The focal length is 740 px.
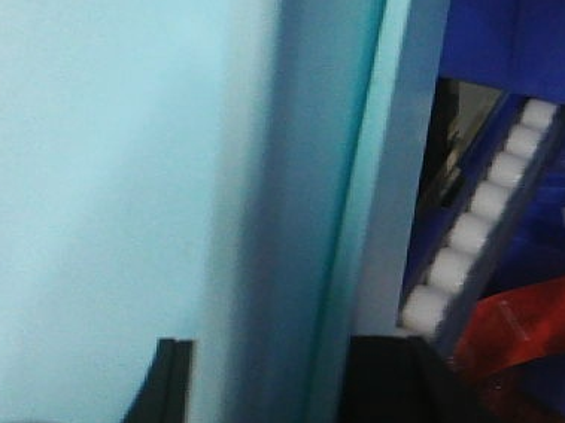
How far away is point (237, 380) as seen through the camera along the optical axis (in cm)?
8.6

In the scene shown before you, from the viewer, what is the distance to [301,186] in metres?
0.094

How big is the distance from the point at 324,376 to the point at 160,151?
0.103m

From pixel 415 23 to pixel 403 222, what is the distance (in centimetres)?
7.8

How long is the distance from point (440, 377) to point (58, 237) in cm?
12.5

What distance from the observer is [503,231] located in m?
0.511

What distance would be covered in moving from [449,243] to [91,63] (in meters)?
0.362

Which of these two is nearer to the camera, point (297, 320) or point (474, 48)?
point (297, 320)

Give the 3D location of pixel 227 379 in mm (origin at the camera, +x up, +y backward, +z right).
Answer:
(-19, -86, -6)

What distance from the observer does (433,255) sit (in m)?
0.497

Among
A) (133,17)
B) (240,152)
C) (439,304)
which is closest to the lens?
(240,152)

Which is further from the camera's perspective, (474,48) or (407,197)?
(474,48)

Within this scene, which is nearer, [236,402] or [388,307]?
[236,402]

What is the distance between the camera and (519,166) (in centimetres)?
54.6

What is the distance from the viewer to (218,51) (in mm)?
177

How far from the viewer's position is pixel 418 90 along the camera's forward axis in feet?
0.519

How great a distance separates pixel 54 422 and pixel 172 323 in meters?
0.040

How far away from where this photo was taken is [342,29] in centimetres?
9.8

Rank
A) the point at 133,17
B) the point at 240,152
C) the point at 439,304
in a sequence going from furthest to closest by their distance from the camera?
the point at 439,304 > the point at 133,17 > the point at 240,152

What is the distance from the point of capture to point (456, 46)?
0.567 meters

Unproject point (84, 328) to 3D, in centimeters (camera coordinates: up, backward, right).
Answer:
(-3.0, -19.4, -5.2)

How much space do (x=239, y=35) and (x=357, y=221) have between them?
0.034m

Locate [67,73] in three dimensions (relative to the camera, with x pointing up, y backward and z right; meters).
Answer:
(0.035, -0.188, -0.055)
